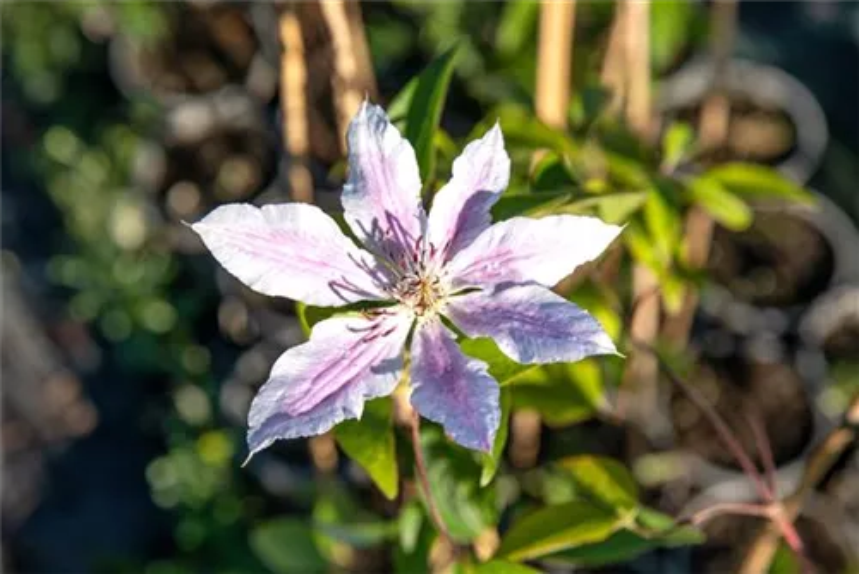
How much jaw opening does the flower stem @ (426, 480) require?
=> 3 millimetres.
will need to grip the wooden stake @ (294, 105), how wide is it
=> 11 millimetres.
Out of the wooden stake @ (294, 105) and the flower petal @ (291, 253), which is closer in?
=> The flower petal.
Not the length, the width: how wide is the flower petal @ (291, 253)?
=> 30 millimetres.
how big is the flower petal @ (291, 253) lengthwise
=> 62 millimetres.
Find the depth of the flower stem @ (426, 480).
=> 596 millimetres.
